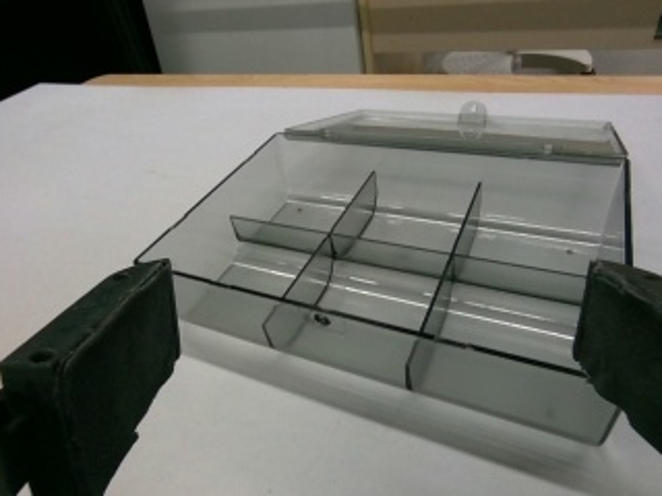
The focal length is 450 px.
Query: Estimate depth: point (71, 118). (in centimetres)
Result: 49.8 cm
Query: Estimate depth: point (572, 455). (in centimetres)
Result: 14.4 cm
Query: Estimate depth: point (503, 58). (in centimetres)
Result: 176.3 cm
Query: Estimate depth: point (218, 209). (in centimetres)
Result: 23.1 cm
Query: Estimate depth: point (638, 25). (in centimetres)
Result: 116.1 cm
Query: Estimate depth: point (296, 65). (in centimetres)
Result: 151.5 cm
